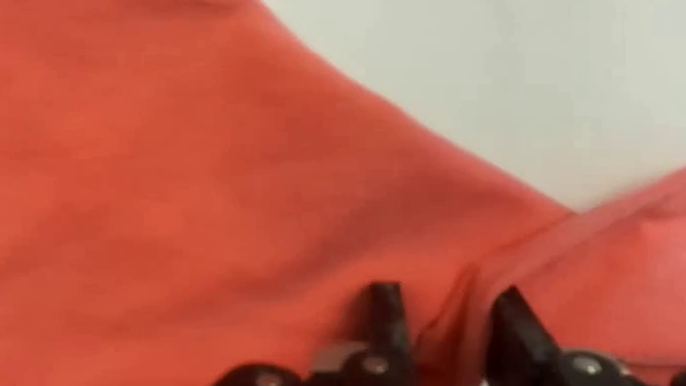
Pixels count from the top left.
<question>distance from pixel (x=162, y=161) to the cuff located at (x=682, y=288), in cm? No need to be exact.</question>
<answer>I'd say 14 centimetres.</answer>
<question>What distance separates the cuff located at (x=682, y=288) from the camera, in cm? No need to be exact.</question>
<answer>Its depth is about 19 centimetres.</answer>
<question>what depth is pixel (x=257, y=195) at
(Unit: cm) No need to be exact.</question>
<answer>Around 16 centimetres.</answer>
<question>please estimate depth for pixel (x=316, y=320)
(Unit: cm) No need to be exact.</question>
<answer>Close to 16 centimetres.</answer>
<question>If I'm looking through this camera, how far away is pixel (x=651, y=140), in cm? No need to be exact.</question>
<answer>22 centimetres.</answer>
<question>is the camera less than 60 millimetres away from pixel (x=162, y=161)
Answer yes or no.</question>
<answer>No</answer>
